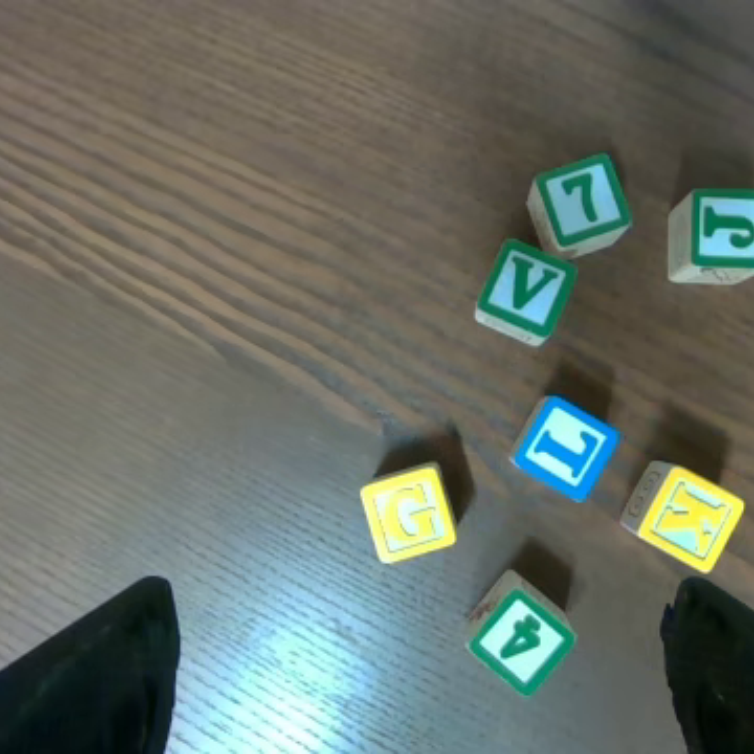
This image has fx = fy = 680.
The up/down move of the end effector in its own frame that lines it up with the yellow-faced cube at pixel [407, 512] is 9 cm down.
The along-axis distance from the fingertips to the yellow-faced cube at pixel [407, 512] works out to 14 cm.
